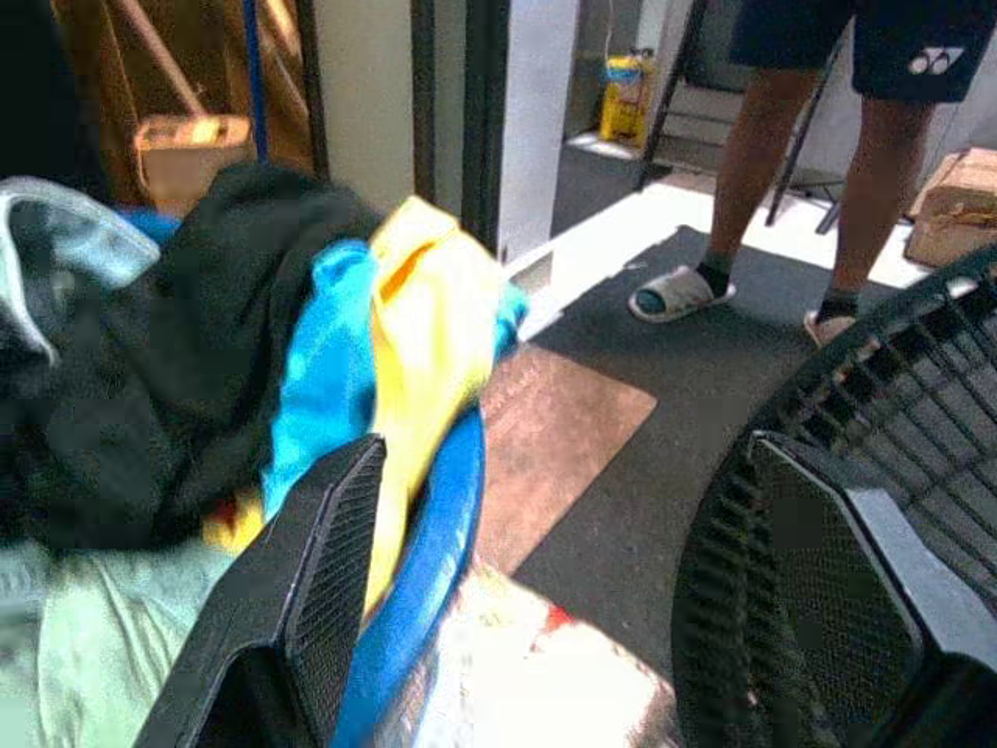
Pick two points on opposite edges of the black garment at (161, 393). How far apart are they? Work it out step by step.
True size ≈ 15.1 cm
Endpoints: (89, 546), (271, 165)
Size in pixels = √((271 - 89)² + (546 - 165)²) = 422 px
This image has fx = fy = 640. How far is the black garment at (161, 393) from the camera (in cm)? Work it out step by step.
Distance from the camera = focal length × true size / size in pixels = 640 × 15.1 / 422 = 22.9 cm
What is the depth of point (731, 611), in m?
0.243
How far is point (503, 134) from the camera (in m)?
1.043
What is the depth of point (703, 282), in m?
1.282
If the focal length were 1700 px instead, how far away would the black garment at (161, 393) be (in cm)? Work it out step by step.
Distance from the camera = focal length × true size / size in pixels = 1700 × 15.1 / 422 = 60.8 cm
